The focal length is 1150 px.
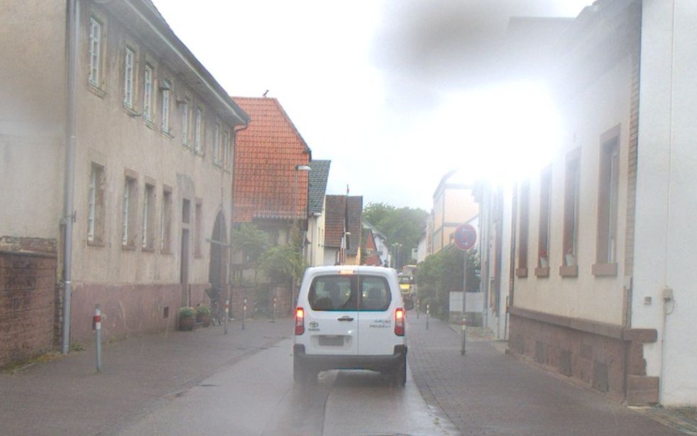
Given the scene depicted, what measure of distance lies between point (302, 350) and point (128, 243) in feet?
34.1

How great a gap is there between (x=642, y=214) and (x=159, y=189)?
53.6 ft

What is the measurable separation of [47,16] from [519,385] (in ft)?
35.2

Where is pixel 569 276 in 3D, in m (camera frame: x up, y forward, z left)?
(-0.97, 19.93, -3.85)

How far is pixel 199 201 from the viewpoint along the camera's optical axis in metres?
35.2

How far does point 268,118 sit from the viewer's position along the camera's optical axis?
56181 millimetres

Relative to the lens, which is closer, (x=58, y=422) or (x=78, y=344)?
(x=58, y=422)

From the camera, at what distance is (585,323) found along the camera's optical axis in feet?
58.8

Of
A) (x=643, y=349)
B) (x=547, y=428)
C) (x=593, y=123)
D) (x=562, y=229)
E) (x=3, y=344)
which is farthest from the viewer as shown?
(x=562, y=229)

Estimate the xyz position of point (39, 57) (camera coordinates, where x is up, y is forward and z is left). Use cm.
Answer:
(280, 2124, 568)

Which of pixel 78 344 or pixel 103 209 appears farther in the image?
pixel 103 209

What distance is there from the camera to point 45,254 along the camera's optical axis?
821 inches

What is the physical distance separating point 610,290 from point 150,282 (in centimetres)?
1423

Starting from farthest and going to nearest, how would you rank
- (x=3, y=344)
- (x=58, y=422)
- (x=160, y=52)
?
(x=160, y=52) > (x=3, y=344) > (x=58, y=422)

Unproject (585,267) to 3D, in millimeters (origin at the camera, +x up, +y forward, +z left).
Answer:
(-766, 18623, -3846)

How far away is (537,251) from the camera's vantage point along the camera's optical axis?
23.8 metres

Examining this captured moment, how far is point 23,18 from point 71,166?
108 inches

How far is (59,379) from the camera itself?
1610 centimetres

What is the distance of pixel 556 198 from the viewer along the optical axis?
2175 centimetres

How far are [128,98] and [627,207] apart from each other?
1397 cm

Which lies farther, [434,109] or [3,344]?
[434,109]

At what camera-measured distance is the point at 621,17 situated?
15.8 meters

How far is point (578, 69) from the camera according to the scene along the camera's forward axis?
19.6 metres
